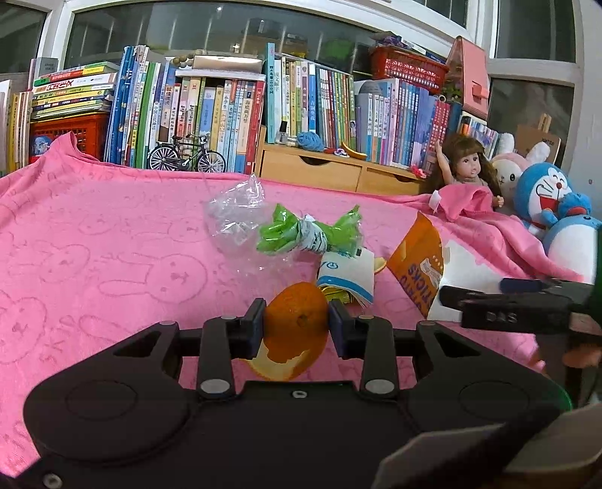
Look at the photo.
- I want the one farther from the camera, the surface at [534, 240] or the surface at [412, 77].
1: the surface at [534, 240]
2: the surface at [412, 77]
- 2
- From the surface at [262, 136], how far is the surface at [528, 242]?
1: 0.575 m
2: 0.911 m
- 1
- Camera-to-surface at [262, 136] range?
1: 1.340 m
2: 0.880 m
3: 2.039 m
4: 0.578 m
- 4
- Between the surface at [412, 77] and the surface at [529, 187], what's the distance?
1: 0.406 m
2: 0.246 m
- 1
- How far is the surface at [173, 57] from where the picture was taken?
1: 0.129 m
2: 0.521 m
3: 0.259 m
4: 0.064 m
- 2
- What's the range from the camera to the surface at [81, 186]?
1: 0.689 m
2: 0.401 m
- 2
